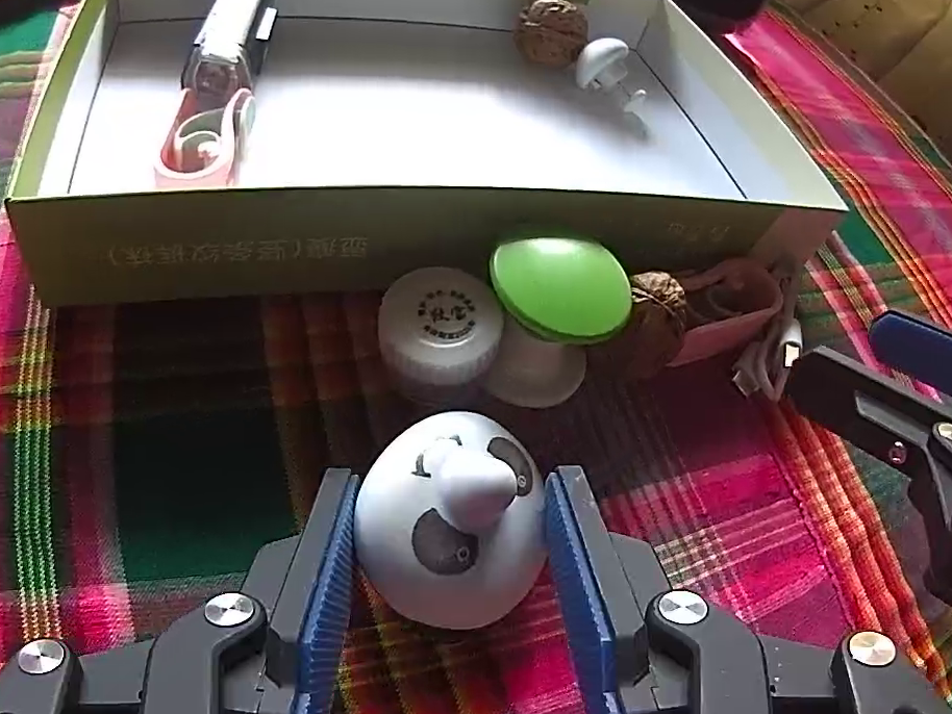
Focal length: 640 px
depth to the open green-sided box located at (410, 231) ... 14.3cm
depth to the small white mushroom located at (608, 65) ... 23.2cm
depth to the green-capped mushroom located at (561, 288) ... 13.5cm
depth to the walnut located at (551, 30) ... 23.1cm
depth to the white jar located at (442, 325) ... 13.4cm
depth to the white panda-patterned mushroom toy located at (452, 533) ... 10.8cm
